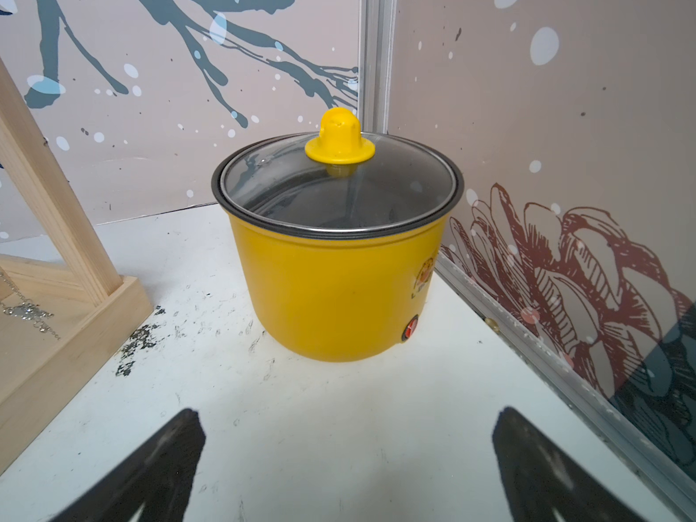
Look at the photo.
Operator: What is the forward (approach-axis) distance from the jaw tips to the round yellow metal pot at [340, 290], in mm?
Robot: I'd say 88 millimetres.
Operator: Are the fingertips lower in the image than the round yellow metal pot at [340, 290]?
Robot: Yes.
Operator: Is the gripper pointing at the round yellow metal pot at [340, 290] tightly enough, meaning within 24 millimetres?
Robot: yes
